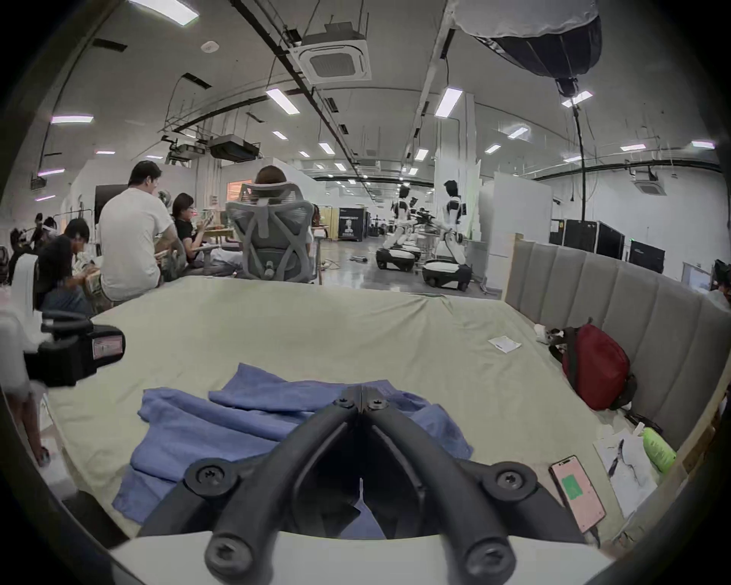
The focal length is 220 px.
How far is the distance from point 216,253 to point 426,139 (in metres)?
6.972

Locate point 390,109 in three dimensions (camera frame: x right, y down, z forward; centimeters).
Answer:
(75.9, -564.9, 511.5)

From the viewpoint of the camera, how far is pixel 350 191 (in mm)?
7248

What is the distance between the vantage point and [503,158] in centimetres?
550.1

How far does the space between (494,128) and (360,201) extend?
5282mm

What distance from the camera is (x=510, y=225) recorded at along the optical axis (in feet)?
8.285

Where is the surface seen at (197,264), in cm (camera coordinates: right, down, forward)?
(-139.0, -23.1, 144.0)

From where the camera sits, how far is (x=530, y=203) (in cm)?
233.3

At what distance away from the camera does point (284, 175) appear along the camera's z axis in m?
1.031

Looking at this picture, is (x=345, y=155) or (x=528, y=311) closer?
(x=528, y=311)

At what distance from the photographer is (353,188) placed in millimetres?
7196

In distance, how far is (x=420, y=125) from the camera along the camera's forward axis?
531.3 centimetres

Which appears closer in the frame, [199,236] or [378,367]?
[378,367]

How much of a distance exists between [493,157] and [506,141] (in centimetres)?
77.0

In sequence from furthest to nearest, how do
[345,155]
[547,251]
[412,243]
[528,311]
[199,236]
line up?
[345,155], [412,243], [199,236], [528,311], [547,251]

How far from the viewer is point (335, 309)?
81.7 centimetres

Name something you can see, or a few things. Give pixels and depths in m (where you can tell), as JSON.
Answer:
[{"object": "shirt", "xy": [221, 427], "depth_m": 0.266}, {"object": "phone", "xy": [577, 491]}, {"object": "red bag", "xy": [597, 368]}, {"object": "green bottle", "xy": [658, 450]}, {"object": "grey headboard", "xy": [632, 301]}]

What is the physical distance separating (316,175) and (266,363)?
26.839 ft
